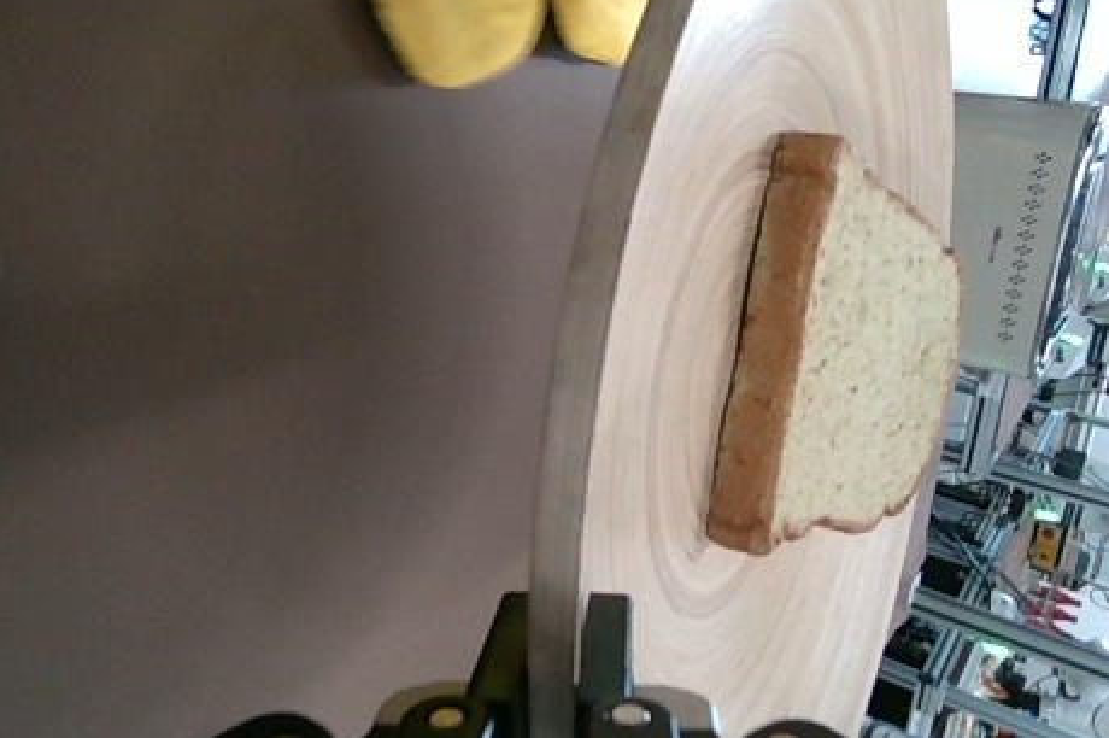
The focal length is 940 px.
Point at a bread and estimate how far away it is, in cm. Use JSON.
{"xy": [845, 343], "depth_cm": 25.8}
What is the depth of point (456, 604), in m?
0.436
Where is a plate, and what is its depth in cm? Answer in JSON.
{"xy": [806, 56], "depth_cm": 23.6}
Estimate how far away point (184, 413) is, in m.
0.288
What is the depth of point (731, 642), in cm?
25.7
